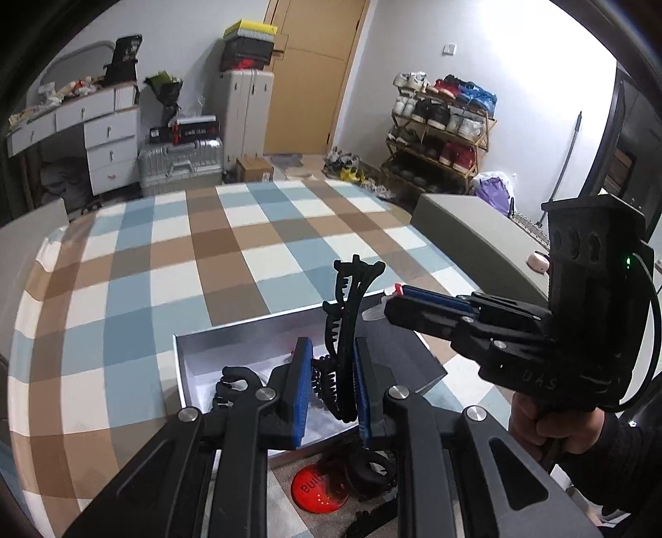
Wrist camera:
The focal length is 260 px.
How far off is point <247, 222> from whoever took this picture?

Approximately 14.8 inches.

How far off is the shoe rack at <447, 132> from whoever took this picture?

Approximately 46.0 inches.

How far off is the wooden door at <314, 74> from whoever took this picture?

Approximately 64.4 inches.

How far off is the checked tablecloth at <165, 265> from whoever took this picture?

Approximately 10.7 inches.

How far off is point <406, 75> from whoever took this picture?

Approximately 46.9 inches.

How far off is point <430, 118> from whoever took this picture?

Approximately 46.1 inches.

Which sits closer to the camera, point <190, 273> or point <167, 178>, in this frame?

Point <190, 273>.

